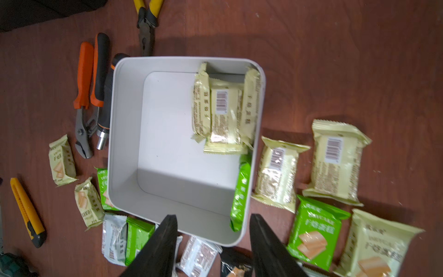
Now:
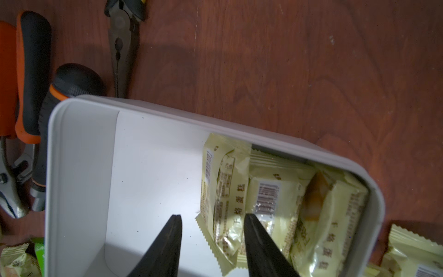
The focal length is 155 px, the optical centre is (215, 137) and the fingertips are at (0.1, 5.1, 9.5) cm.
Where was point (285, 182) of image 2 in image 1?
[231, 89]
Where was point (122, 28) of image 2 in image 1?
[145, 32]
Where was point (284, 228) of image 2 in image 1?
[234, 118]
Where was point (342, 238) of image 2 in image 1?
[254, 104]
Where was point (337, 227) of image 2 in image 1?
[251, 99]
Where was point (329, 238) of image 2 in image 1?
[248, 105]
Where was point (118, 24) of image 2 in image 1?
[143, 30]
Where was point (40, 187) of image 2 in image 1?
[103, 129]
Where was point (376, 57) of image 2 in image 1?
[283, 19]
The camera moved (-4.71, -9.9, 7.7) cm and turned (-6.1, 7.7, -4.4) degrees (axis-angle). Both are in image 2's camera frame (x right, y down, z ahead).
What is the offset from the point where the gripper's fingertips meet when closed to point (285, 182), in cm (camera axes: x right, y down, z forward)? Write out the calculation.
Match in image 1: (231, 89)
Lens distortion: small, but non-square pixels can throw off triangulation
Depth ≈ 10.1 cm
Right of the camera = (x - centre x) * depth / focal length = (285 - 215) * 10.1 / 155 = 4.6 cm
Down from the camera = (y - centre y) * depth / focal length = (182 - 137) * 10.1 / 155 = 2.9 cm
From the fingertips = (right, down, depth) - fingertips = (4.6, 2.9, 10.1) - (0.1, 5.1, 9.5) = (4.5, -2.2, 0.6) cm
Would the fingertips close on that exact spot? no
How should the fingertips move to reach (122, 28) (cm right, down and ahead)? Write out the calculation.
Match in image 1: (145, 32)
Lens distortion: small, but non-square pixels can throw off triangulation
Depth ≈ 12.9 cm
Right of the camera ≈ -7.8 cm
Down from the camera ≈ -8.4 cm
From the fingertips = (right, down, depth) - fingertips = (-7.8, -8.4, 12.9) - (0.1, 5.1, 9.5) = (-7.9, -13.5, 3.4) cm
Would the fingertips close on that exact spot? no
